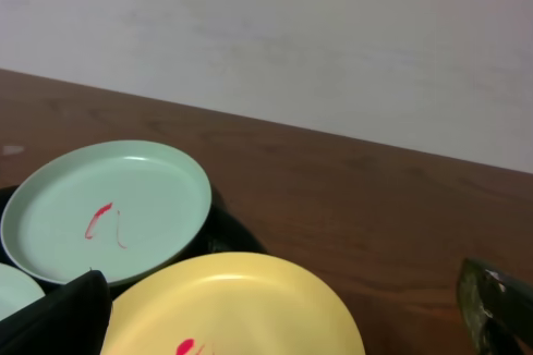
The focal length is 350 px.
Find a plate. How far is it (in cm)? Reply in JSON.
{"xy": [105, 215], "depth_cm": 34.1}
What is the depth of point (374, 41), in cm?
53.3
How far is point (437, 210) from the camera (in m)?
0.45
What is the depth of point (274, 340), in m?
0.24
